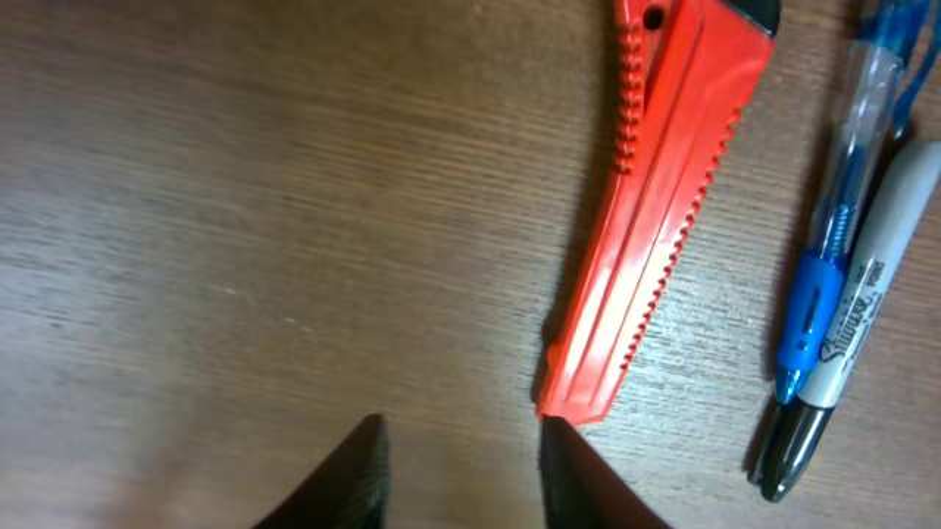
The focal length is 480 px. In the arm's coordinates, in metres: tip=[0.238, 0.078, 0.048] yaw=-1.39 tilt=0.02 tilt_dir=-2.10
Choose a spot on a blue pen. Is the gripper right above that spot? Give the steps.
Blue pen: at (854, 144)
Where the gripper would land: (463, 289)
Error right in the image: about 0.103 m
Error up in the image: about 0.046 m
Image right, in the arm's axes = (cos(yaw), sin(yaw)) = (cos(-1.39), sin(-1.39)) = (0.180, -0.984)
Image up, in the arm's axes = (-sin(yaw), cos(yaw)) = (0.984, 0.180)
Move = error right * image right + error up * image up = 0.103 * (0.180, -0.984) + 0.046 * (0.984, 0.180) = (0.064, -0.093) m
Goal = tip + move = (0.238, 0.078) + (0.064, -0.093) = (0.302, -0.015) m
Distance to move = sqrt(0.064^2 + (-0.093)^2) = 0.113 m
Lined up (within 0.02 m)? 0.113 >= 0.02, so no
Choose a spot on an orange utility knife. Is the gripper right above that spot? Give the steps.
Orange utility knife: at (697, 43)
Where the gripper would land: (463, 289)
Error right in the image: about 0.053 m
Error up in the image: about 0.071 m
Image right, in the arm's axes = (cos(yaw), sin(yaw)) = (cos(-1.39), sin(-1.39)) = (0.180, -0.984)
Image up, in the arm's axes = (-sin(yaw), cos(yaw)) = (0.984, 0.180)
Move = error right * image right + error up * image up = 0.053 * (0.180, -0.984) + 0.071 * (0.984, 0.180) = (0.079, -0.039) m
Goal = tip + move = (0.238, 0.078) + (0.079, -0.039) = (0.317, 0.039) m
Distance to move = sqrt(0.079^2 + (-0.039)^2) = 0.088 m
Lined up (within 0.02 m)? 0.088 >= 0.02, so no
